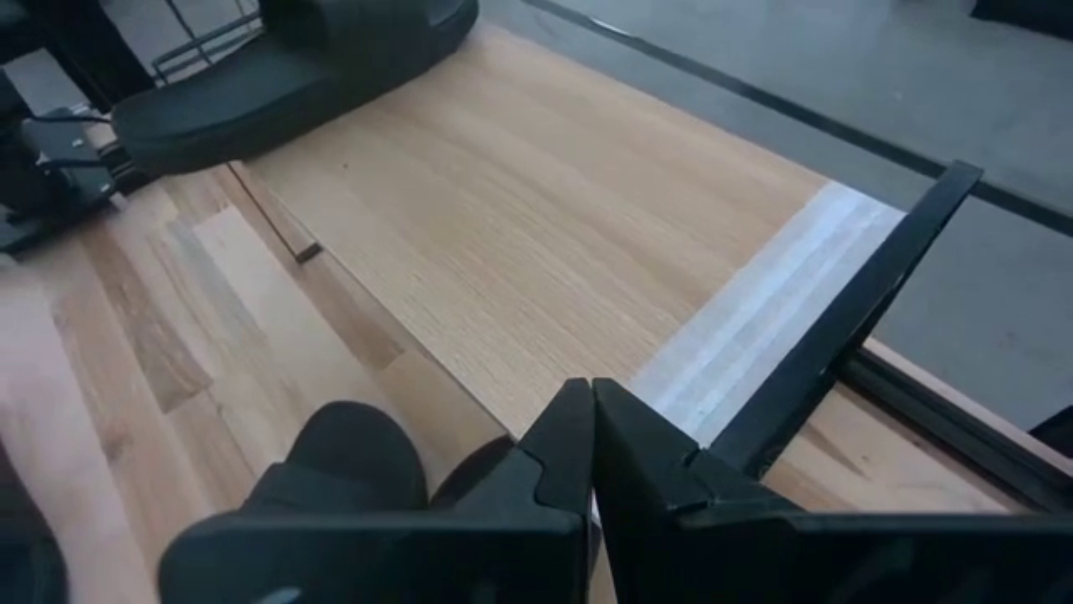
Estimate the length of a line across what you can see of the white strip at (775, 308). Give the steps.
Physical size ≈ 3.6 cm
Opposite edges: (736, 274), (802, 333)
Apparent size = √((802 − 736)² + (333 − 274)²) = 89 px
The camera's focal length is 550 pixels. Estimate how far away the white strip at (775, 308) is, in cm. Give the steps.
Distance = focal length × physical size ÷ apparent size = 550 × 3.6 ÷ 89 = 22.2 cm
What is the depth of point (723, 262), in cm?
24.2
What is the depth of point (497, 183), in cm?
28.8
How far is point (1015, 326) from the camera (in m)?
1.310
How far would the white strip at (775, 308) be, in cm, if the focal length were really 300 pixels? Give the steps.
Distance = focal length × physical size ÷ apparent size = 300 × 3.6 ÷ 89 = 12.1 cm
